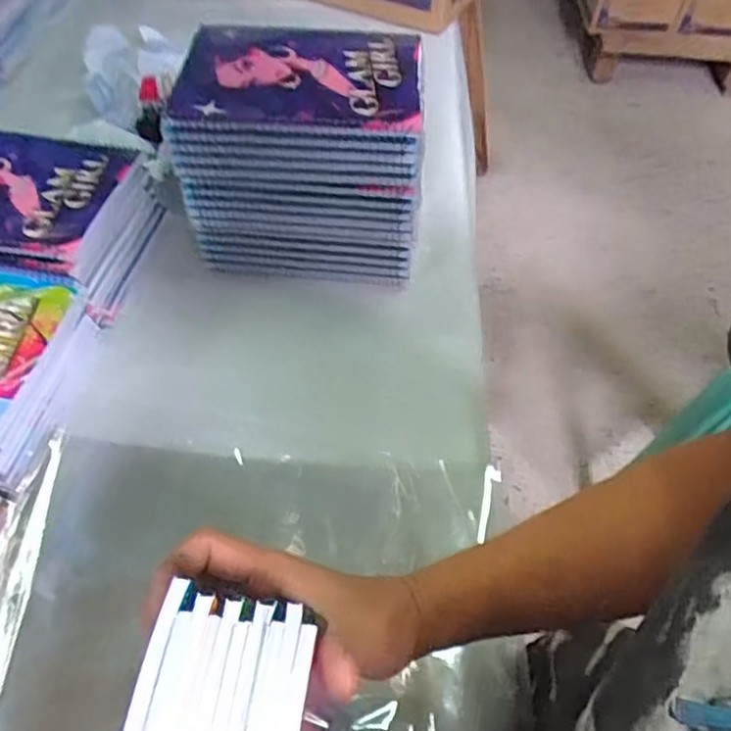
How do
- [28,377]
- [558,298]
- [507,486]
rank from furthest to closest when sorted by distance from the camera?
[558,298], [507,486], [28,377]

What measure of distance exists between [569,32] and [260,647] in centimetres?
269.2

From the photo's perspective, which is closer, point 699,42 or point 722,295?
point 722,295

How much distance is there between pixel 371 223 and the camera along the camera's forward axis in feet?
1.883

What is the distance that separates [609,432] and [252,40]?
1203 mm

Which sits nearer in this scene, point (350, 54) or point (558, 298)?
point (350, 54)

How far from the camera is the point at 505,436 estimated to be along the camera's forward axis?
1.476 m

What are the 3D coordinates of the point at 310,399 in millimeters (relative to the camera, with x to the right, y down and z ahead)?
(-47, 29, 559)

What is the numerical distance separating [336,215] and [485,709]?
39.1 cm

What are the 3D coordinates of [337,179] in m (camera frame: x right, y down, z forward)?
(-0.023, -0.151, 0.539)

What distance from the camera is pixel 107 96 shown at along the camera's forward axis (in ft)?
2.403

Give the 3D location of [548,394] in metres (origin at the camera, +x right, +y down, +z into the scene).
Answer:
(0.424, 0.067, 1.534)

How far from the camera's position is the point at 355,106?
20.50 inches

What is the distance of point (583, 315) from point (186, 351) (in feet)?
4.435

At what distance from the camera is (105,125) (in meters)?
0.725

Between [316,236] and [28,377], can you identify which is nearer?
[28,377]

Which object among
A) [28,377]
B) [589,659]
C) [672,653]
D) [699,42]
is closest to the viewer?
[672,653]

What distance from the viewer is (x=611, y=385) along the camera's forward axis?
157.8cm

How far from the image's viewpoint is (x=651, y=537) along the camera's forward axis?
31.8 centimetres

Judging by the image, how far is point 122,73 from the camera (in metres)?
0.777

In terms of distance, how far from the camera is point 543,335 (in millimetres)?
1653

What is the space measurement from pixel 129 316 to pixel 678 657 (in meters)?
0.519

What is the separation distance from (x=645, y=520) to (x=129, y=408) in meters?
0.397
